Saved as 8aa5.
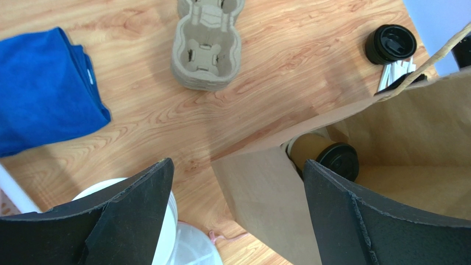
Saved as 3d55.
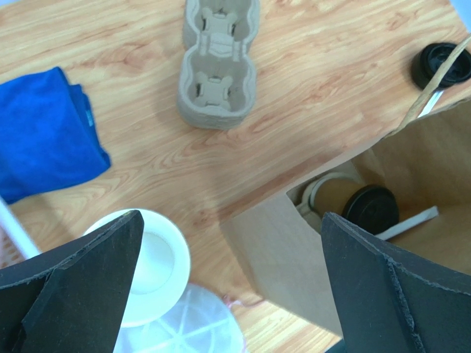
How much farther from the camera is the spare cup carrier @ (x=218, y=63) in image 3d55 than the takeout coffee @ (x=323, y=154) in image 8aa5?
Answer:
3.5 inches
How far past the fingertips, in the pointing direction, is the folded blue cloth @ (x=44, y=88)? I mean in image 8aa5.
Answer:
7.5 inches
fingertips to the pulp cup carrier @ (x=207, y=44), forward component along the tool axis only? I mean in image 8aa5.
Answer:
11.7 inches
